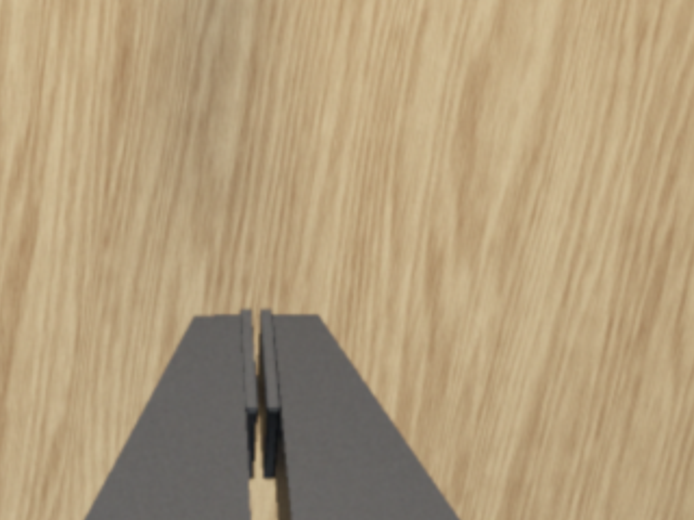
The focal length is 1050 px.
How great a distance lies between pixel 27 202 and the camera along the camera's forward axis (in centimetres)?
53.0

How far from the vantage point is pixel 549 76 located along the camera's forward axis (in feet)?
1.718

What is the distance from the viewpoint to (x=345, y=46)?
20.27 inches

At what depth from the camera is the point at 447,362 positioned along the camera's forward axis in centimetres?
56.3

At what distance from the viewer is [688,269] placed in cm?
55.4
